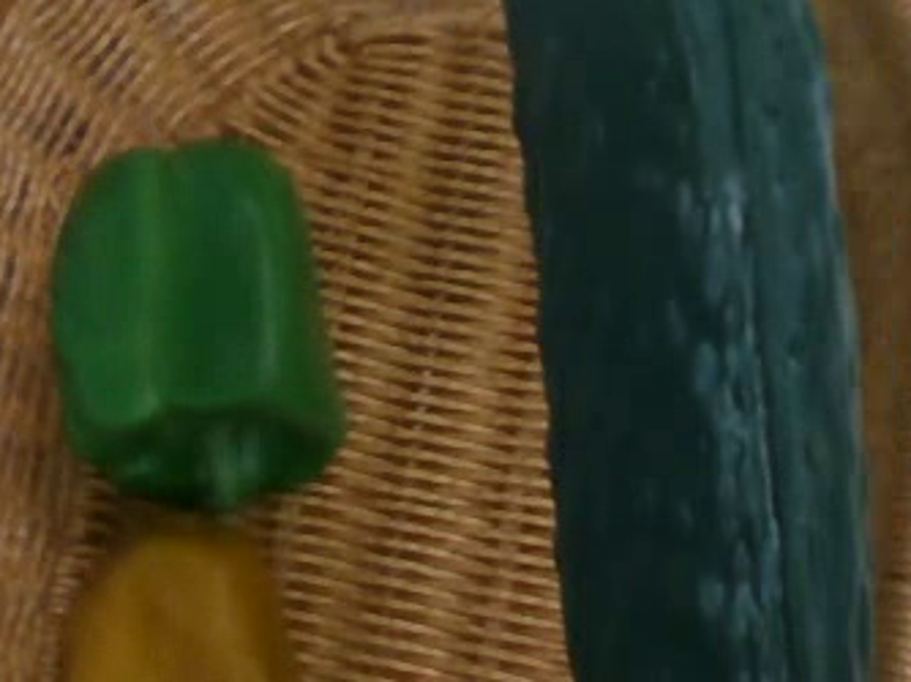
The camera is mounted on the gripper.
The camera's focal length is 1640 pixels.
Find the true width of the green pepper at <192, 339>. (in inches)
Answer:
2.5 inches
If I'm looking through this camera, how far away is the cucumber (inches)?
Answer:
5.9 inches
How far away does the green pepper at <192, 339> sit from the point where this was shot (inches)?
Answer:
15.3 inches
